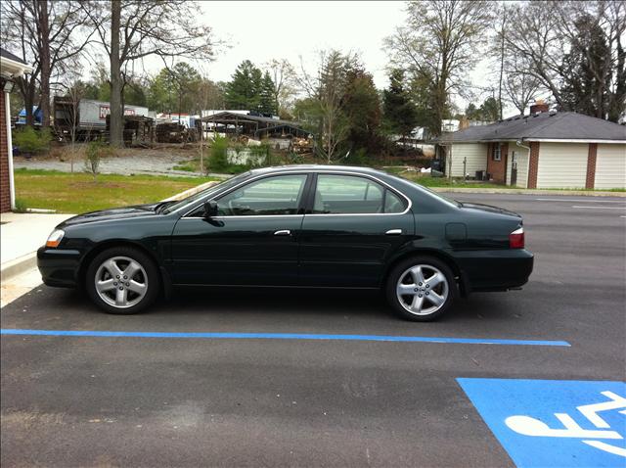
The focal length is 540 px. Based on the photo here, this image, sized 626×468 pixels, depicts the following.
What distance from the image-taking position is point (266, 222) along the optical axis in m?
5.35

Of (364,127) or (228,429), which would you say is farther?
(364,127)

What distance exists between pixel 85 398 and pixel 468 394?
264 cm

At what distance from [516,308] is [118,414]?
14.6 feet

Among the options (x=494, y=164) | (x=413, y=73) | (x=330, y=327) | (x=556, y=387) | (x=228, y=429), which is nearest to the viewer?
(x=228, y=429)

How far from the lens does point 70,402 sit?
3.56 metres

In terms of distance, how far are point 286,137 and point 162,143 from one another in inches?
558

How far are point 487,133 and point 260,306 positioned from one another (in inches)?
1450

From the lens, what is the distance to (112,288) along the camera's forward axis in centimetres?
534

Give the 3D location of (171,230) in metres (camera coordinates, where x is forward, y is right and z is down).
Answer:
(5.30, -1.38, -0.03)

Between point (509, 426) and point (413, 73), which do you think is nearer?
point (509, 426)

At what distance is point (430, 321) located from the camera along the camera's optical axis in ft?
17.9

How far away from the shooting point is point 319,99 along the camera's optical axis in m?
44.1

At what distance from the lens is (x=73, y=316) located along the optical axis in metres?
5.29

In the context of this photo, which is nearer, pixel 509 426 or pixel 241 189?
pixel 509 426

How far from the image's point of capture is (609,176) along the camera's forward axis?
30250 millimetres

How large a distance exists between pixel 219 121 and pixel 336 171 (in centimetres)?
4850

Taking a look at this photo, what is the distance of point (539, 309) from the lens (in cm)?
610

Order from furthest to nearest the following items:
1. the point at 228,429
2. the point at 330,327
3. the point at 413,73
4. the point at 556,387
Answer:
the point at 413,73
the point at 330,327
the point at 556,387
the point at 228,429

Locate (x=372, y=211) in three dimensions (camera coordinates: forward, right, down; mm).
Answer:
(5461, 594, -221)

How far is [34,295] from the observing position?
5953 mm

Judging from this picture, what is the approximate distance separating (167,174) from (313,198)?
2421 cm

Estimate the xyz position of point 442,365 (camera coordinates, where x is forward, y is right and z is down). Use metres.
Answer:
(4.40, 1.05, 1.06)
